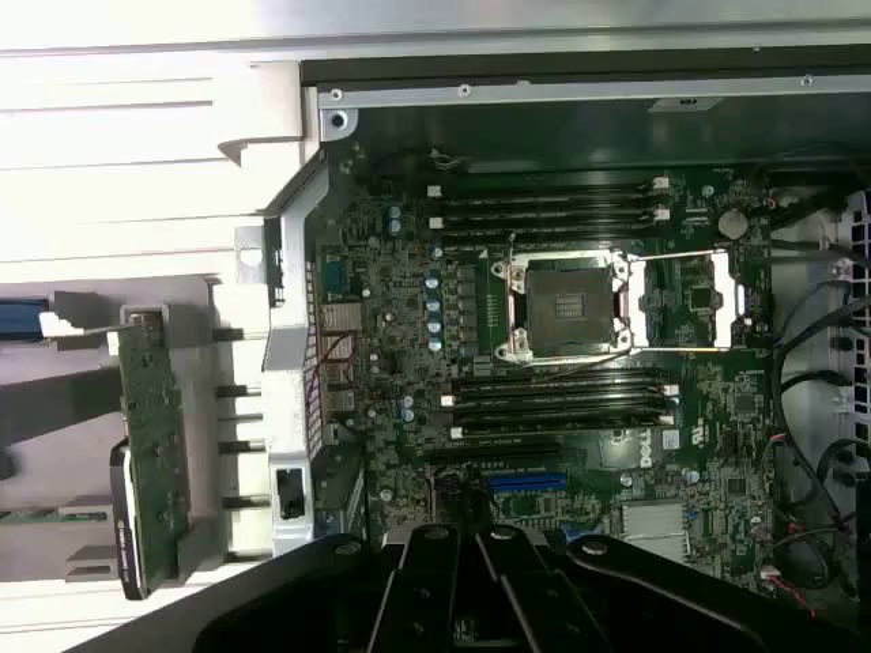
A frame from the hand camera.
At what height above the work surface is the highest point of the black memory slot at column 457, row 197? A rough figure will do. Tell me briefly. It reaches 2 cm.
